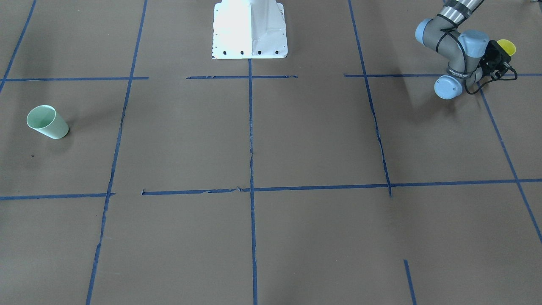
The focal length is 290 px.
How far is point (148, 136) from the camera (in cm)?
88.8
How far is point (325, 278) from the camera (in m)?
0.75
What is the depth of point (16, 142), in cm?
85.5
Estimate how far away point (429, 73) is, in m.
1.03
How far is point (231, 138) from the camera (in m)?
0.90
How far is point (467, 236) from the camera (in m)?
0.81
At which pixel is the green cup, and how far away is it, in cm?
(45, 119), 85.2 cm
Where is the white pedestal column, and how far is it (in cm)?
(243, 29), 100.1 cm
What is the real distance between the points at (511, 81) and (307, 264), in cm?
95.8
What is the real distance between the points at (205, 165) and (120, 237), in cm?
28.6
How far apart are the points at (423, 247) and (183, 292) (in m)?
0.63
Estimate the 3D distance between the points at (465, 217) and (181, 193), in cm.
80.6
